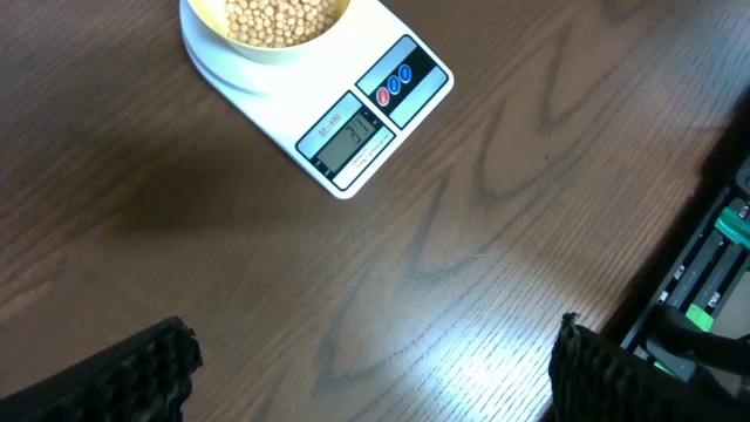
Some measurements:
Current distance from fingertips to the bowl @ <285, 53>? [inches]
9 inches
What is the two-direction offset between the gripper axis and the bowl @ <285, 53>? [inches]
Left 3 inches, up 2 inches
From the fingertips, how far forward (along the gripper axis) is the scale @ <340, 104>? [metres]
0.25 metres
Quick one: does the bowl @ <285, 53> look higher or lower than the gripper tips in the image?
Higher
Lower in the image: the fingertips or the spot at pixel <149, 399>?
The spot at pixel <149, 399>
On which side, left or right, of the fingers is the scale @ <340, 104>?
Left
